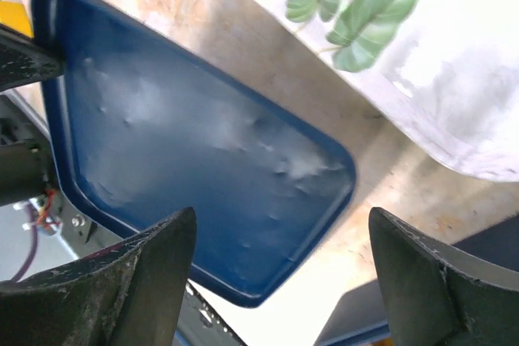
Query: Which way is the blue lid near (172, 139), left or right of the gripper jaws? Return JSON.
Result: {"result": "left"}
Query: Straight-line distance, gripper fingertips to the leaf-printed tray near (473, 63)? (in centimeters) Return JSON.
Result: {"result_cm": 11.4}
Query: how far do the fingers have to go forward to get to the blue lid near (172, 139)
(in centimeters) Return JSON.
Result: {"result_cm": 5.6}
